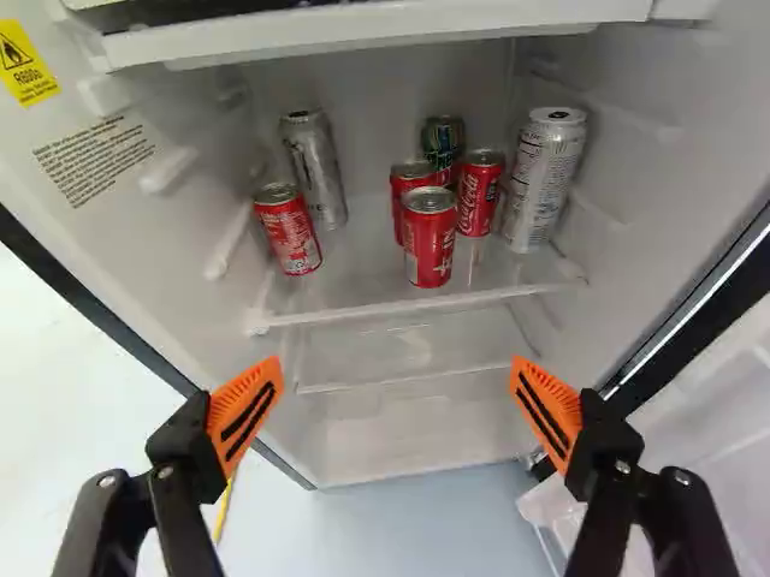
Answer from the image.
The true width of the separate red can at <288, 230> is 5.4 centimeters.
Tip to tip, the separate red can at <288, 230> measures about 11.0 centimeters.
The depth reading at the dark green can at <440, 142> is 41.0 centimeters.
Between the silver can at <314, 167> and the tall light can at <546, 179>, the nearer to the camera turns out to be the tall light can.
